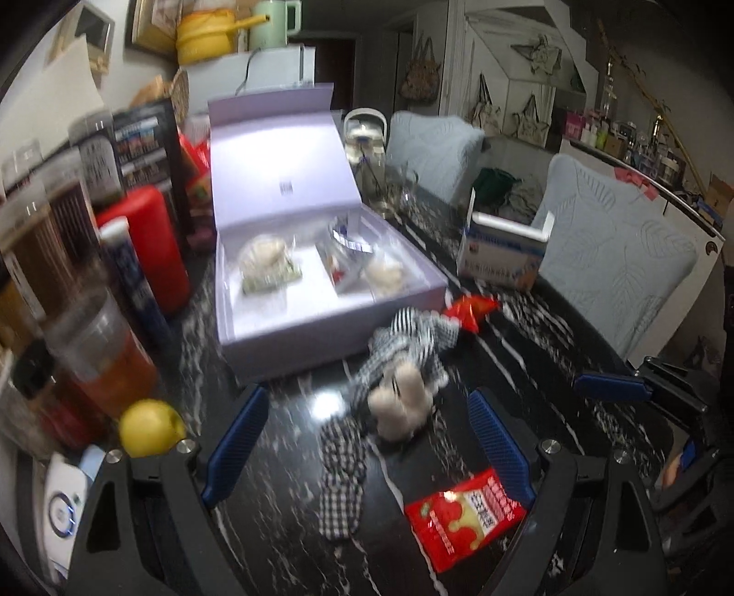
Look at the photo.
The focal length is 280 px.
Does this frame include the open lilac box?
yes
Point 262,104 vs the smaller red packet located at 468,311, which is nearer the lens? Tell me briefly.
The smaller red packet located at 468,311 is closer to the camera.
What's farther from the viewpoint: the lemon located at 151,427 or point 337,176? Tell me briefly.
Point 337,176 is more distant.
Where in the image do you see the blue-and-white carton, and how far from the camera (in cm)?
500,252, 34.5 cm
